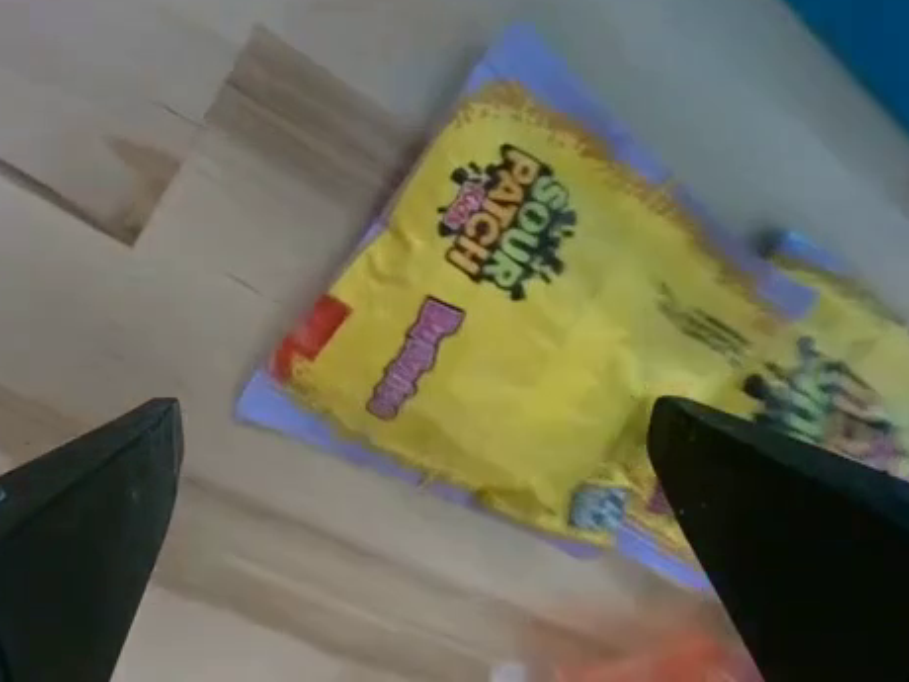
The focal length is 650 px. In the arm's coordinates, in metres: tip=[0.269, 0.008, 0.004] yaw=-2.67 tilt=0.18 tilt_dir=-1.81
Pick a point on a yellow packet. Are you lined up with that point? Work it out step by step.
Yellow packet: at (576, 346)
Going straight down, the gripper lands at: (425, 407)
Error right in the image: about 0.029 m
Error up in the image: about 0.010 m
Image right, in the arm's axes = (cos(yaw), sin(yaw)) = (cos(-2.67), sin(-2.67)) = (-0.891, -0.454)
Image up, in the arm's axes = (-sin(yaw), cos(yaw)) = (0.454, -0.891)
Move = error right * image right + error up * image up = 0.029 * (-0.891, -0.454) + 0.010 * (0.454, -0.891) = (-0.021, -0.022) m
Goal = tip + move = (0.269, 0.008) + (-0.021, -0.022) = (0.248, -0.014) m
Distance to move = sqrt((-0.021)^2 + (-0.022)^2) = 0.030 m
Lined up (within 0.02 m)? 0.030 >= 0.02, so no
